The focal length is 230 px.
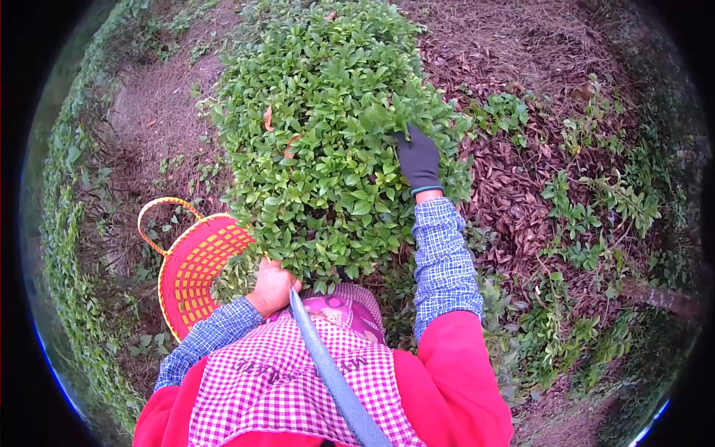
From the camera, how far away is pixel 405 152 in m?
0.407

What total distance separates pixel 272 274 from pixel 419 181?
1.109 feet

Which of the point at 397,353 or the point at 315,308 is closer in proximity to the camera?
the point at 397,353

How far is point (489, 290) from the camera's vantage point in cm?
60.9

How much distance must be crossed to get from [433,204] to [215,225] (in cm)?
54.9

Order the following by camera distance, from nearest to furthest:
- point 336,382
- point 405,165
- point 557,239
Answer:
point 336,382
point 405,165
point 557,239

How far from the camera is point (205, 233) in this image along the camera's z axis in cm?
51.9

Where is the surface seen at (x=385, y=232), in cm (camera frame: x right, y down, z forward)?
(3.7, 3.2, 49.6)

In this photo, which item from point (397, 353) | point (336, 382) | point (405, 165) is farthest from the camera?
point (405, 165)

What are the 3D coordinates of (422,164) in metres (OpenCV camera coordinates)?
(0.098, -0.097, 0.401)

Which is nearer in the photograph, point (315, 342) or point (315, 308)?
point (315, 342)

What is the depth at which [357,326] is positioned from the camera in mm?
434

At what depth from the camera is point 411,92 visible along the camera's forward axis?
16.96 inches

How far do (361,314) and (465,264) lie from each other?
31.4cm

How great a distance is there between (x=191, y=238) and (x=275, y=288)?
1.046ft

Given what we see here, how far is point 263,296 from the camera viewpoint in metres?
0.395

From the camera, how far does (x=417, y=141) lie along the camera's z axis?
0.398 m

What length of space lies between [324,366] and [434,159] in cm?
38.3

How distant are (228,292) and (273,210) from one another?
1.519 ft

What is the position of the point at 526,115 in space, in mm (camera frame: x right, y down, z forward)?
(775, -499, 842)

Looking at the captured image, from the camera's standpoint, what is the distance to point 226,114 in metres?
0.440

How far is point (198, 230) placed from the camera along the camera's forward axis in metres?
0.489

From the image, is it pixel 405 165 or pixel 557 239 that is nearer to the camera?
pixel 405 165
